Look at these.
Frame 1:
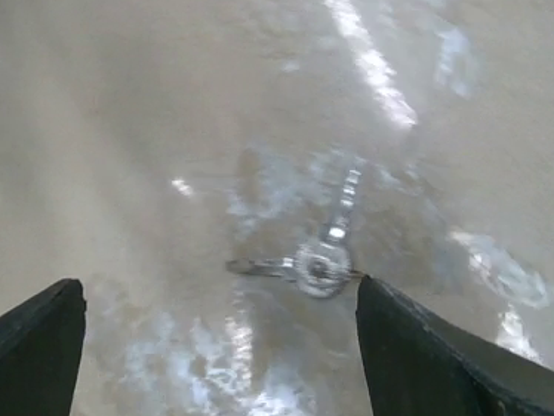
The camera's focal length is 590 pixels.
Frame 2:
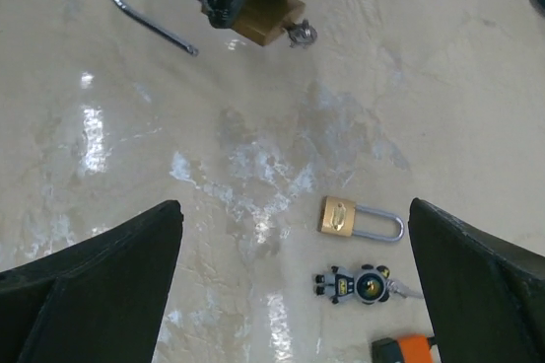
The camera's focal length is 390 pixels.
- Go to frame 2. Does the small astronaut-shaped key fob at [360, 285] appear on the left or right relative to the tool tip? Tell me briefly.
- Right, I think.
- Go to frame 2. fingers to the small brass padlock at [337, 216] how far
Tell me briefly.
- 0.17 m, roughly.
